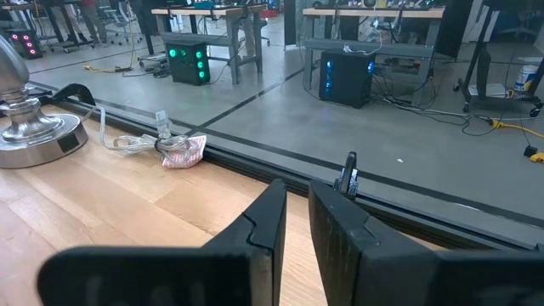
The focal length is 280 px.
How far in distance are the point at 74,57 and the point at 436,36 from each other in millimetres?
4668

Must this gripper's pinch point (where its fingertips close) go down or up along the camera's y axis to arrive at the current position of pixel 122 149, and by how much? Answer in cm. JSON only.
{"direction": "up", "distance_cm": 2.7}

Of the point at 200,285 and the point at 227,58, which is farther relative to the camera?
the point at 227,58

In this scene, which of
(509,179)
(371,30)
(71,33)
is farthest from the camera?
(71,33)

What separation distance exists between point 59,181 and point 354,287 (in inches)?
17.64

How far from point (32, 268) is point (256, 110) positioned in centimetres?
222.5

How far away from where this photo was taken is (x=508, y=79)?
2.482 metres

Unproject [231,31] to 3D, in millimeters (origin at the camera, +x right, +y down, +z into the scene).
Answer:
(-396, -1204, 2708)

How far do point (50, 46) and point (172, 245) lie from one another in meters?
5.393

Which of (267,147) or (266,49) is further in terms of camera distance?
(266,49)

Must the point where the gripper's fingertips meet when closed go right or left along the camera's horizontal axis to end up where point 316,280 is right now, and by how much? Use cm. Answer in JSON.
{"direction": "right", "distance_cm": 3.0}

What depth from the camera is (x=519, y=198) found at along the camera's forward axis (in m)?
1.378

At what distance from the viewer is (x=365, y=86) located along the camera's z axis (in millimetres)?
2368

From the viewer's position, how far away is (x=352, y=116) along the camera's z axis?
89.01 inches

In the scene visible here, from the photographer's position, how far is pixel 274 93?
278.9 centimetres

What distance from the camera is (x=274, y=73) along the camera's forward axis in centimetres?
335.9

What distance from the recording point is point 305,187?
34.0 cm

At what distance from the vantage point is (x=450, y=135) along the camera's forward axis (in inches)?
76.96

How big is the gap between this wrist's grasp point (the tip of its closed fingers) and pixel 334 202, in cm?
2.7

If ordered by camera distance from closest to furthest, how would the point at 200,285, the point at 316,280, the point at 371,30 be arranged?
the point at 200,285 < the point at 316,280 < the point at 371,30

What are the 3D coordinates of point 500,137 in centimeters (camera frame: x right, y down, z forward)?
(159.8, -12.0, 191.4)

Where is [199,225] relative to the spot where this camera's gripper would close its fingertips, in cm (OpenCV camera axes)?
(-9.1, 6.0, 19.5)

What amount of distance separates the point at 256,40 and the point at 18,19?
3.106 metres

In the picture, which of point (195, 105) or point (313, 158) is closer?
point (313, 158)

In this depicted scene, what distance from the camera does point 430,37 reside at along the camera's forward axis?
2.109 meters

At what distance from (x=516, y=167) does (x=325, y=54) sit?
5.289 feet

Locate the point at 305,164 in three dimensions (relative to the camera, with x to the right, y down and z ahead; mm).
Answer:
(205, 61, 1690)
